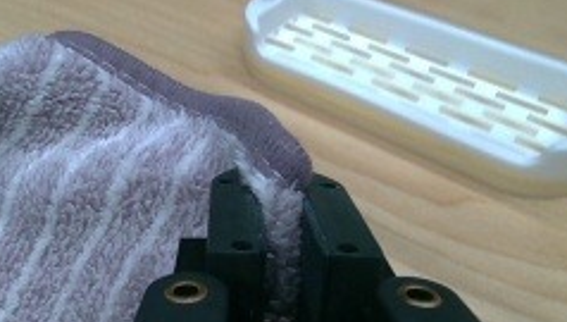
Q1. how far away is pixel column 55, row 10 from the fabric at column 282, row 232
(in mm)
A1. About 257mm.

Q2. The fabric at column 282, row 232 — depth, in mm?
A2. About 96mm.

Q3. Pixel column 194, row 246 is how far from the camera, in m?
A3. About 0.088m.

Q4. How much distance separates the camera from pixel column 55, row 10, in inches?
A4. About 11.5in.

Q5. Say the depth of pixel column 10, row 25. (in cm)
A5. About 27.9cm.

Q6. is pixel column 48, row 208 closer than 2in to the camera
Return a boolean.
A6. False

